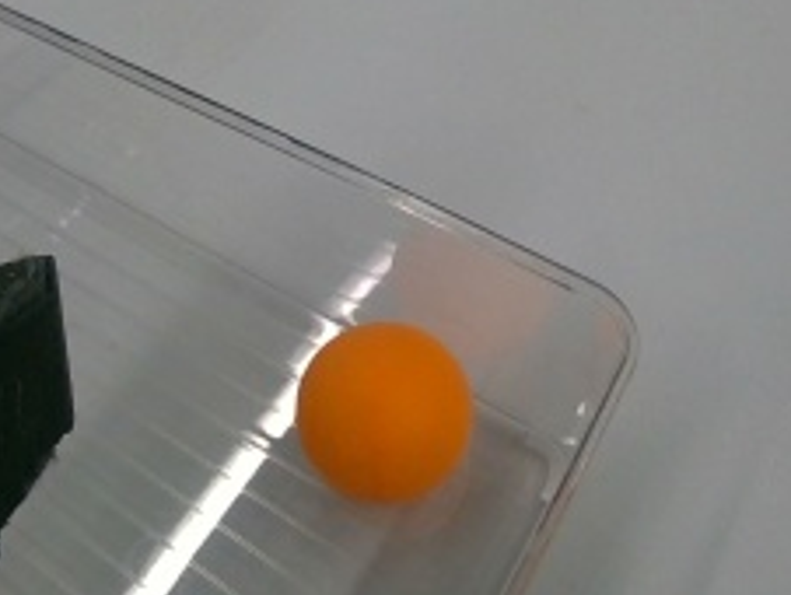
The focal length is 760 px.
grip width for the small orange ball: 3.7 centimeters
